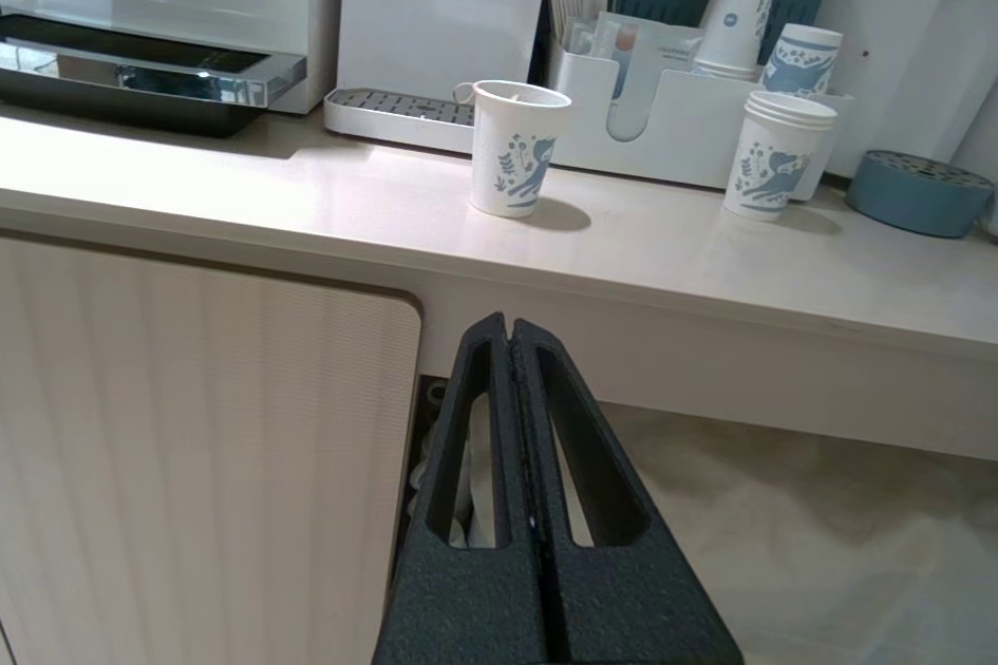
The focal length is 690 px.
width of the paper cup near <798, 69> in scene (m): 0.056
